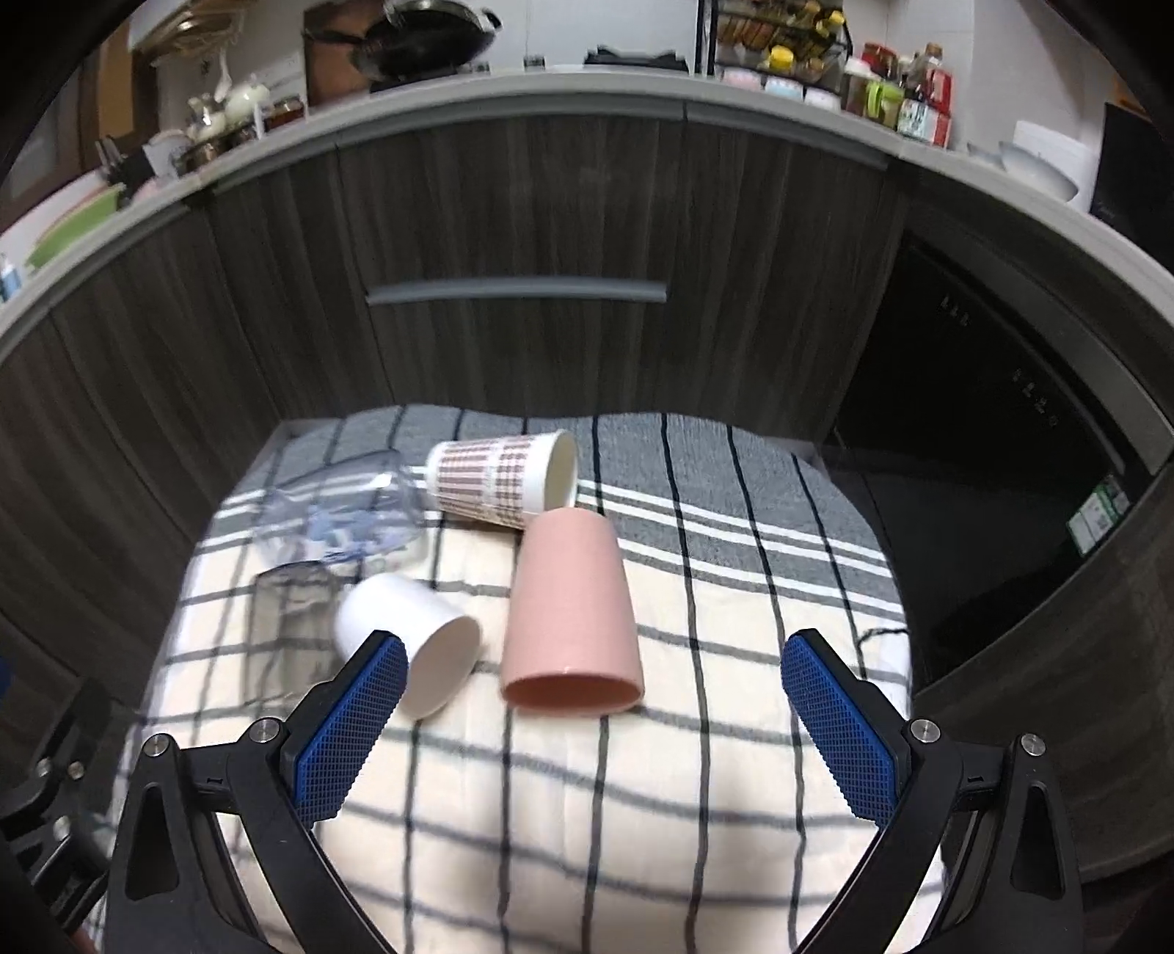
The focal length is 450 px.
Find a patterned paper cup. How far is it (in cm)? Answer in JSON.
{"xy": [502, 478], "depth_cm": 28.1}
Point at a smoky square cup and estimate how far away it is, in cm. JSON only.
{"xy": [287, 617], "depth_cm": 26.4}
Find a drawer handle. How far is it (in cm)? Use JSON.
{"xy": [515, 289], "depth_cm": 76.6}
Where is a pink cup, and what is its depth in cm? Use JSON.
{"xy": [567, 624], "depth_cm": 21.1}
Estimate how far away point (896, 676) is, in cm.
25.0
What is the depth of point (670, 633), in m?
0.280
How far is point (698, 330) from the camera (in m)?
0.813
